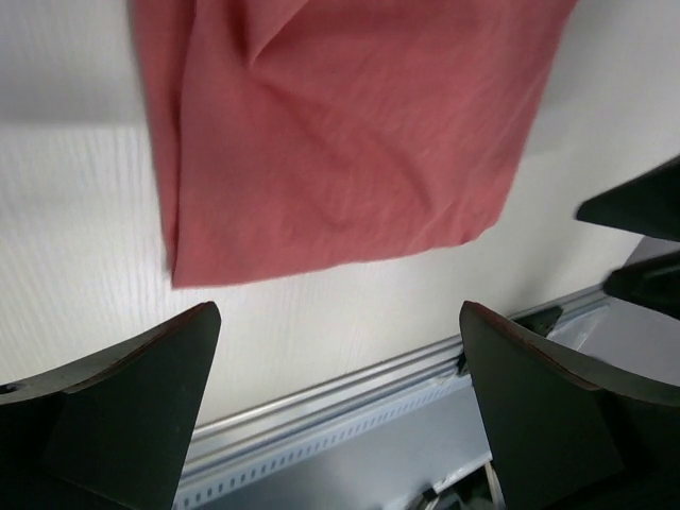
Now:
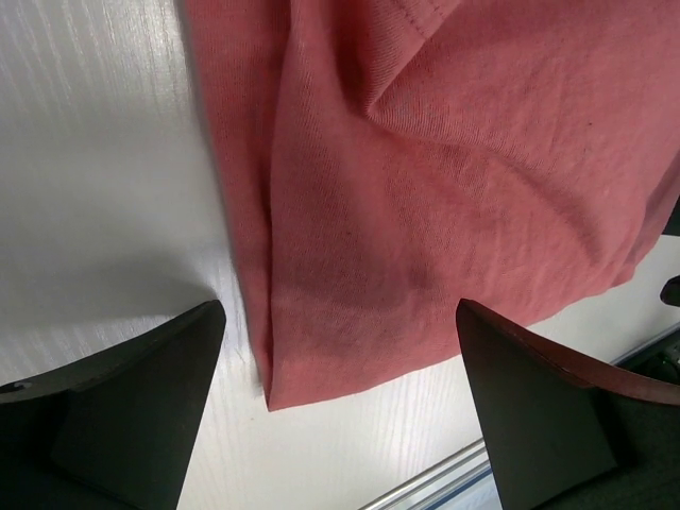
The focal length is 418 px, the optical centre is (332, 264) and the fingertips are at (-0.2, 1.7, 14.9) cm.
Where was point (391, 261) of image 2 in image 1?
[266, 178]
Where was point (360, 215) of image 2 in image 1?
[244, 142]
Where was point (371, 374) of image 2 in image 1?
[250, 266]
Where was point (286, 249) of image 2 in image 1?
[190, 157]
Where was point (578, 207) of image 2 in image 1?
[408, 162]
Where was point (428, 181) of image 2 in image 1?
[298, 125]
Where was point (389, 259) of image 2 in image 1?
[264, 176]
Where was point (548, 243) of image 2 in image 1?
[391, 188]
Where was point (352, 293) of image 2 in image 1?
[236, 197]
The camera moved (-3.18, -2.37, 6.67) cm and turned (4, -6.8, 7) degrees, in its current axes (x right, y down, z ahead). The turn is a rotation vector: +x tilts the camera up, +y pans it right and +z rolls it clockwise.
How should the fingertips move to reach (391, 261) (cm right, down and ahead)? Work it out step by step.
Same point in image 1: (266, 178)
Lens distortion: small
Corrected for the turn = (266, 178) rotated by (-4, 6.8, -7) degrees = (309, 214)
Shift in x = 309 - 391 = -82 px
Pixels from centre = 309 - 332 = -23 px
Depth = (focal length * move right - pixels from centre * move ahead) / shift = (418 * (-3.18) - (-23) * 6.67) / (-82) = (-1329.24 - (-153.41)) / (-82) = -1175.83 / (-82) = 14.3 cm
Right of the camera = (x - centre x) * depth / focal length = (391 - 332) * 14.3 / 418 = 2.0 cm
Down from the camera = (y - centre y) * depth / focal length = (261 - 264) * 14.3 / 418 = -0.1 cm
Offset = (right, down, depth) - fingertips = (2.0, -0.1, 14.3) - (-0.2, 1.7, 14.9) = (2.2, -1.8, -0.6) cm
If I closed now, would that point be between the fingertips? maybe
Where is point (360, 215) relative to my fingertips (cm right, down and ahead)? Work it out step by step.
Same point in image 1: (244, 142)
Lens distortion: small
Corrected for the turn = (244, 142) rotated by (-4, 6.8, -7) degrees = (284, 183)
Shift in x = 284 - 360 = -76 px
Pixels from centre = 284 - 332 = -48 px
Depth = (focal length * move right - pixels from centre * move ahead) / shift = (418 * (-3.18) - (-48) * 6.67) / (-76) = (-1329.24 - (-320.16)) / (-76) = -1009.08 / (-76) = 13.3 cm
Right of the camera = (x - centre x) * depth / focal length = (360 - 332) * 13.3 / 418 = 0.9 cm
Down from the camera = (y - centre y) * depth / focal length = (215 - 264) * 13.3 / 418 = -1.6 cm
Offset = (right, down, depth) - fingertips = (0.9, -1.6, 13.3) - (-0.2, 1.7, 14.9) = (1.1, -3.3, -1.6) cm
If I closed now, would that point be between the fingertips? no
